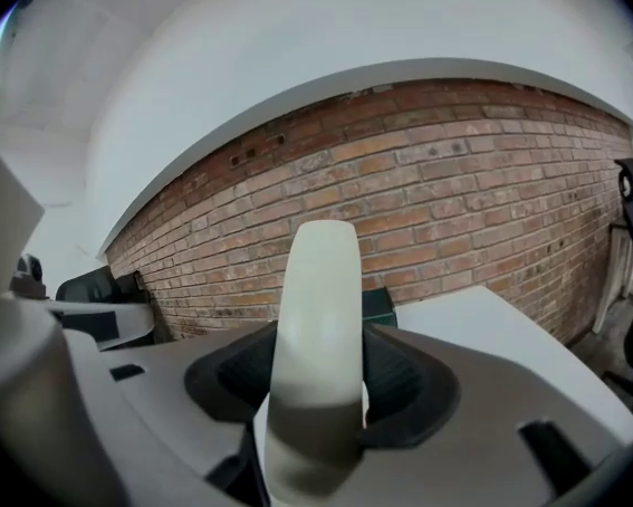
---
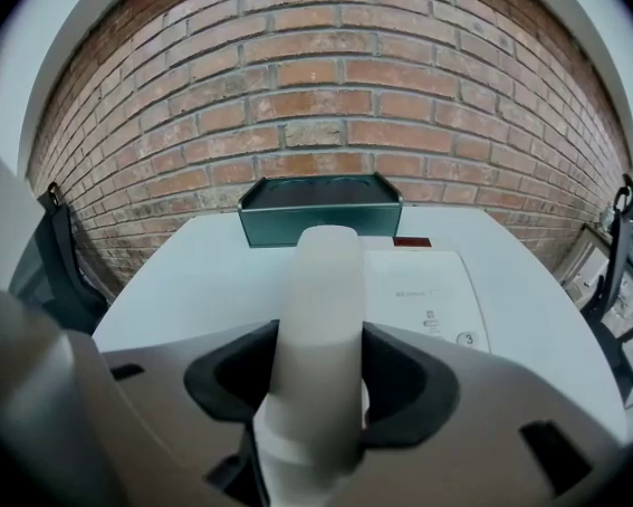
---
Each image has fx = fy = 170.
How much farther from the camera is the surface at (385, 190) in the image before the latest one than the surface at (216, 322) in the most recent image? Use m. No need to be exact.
0.28 metres.
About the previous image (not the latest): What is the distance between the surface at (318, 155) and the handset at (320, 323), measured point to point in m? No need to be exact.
0.52 metres.
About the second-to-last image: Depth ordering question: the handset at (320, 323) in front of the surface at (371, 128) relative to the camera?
Yes.
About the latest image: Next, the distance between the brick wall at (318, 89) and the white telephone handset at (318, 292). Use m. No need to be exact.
0.34 metres.
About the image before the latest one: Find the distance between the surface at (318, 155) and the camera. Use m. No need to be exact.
0.48 metres.
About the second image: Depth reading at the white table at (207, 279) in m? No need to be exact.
0.23 metres.
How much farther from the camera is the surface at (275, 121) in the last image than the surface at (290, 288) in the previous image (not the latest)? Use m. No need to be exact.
0.17 metres.
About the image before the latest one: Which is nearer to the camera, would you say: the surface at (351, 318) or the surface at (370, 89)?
The surface at (351, 318).
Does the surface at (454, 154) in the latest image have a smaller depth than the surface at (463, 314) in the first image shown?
Yes.
